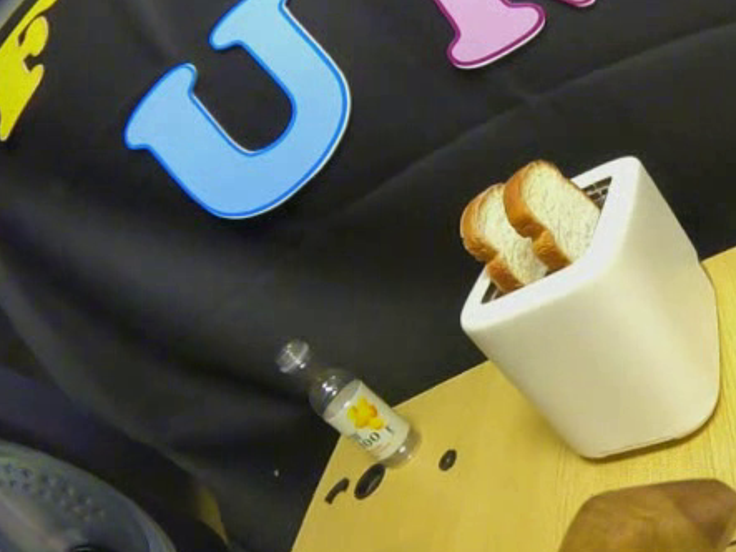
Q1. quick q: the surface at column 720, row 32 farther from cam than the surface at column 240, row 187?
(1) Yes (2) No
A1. (2) No

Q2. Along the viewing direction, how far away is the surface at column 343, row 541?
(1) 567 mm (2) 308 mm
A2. (1) 567 mm

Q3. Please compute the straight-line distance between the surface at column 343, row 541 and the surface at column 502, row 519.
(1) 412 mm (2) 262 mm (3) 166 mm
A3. (2) 262 mm

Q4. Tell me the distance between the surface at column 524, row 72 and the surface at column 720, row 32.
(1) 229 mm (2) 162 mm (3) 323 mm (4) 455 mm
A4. (1) 229 mm

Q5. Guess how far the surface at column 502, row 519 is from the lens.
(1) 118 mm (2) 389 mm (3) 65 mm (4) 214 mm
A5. (2) 389 mm

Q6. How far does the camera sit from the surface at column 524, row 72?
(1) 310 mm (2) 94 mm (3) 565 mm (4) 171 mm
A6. (3) 565 mm

